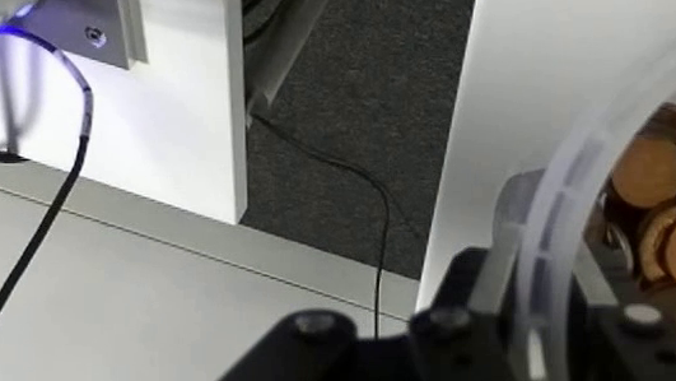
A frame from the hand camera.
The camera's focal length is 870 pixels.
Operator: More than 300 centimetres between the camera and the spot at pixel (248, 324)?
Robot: no
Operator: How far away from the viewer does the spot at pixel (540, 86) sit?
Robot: It's about 36.4 centimetres away.
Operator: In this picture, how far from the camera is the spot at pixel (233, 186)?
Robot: Maybe 75.4 centimetres.
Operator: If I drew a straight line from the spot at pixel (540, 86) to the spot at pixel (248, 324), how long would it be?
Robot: Looks like 178.3 centimetres.
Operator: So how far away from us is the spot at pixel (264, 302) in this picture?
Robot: Somewhere near 212.9 centimetres.
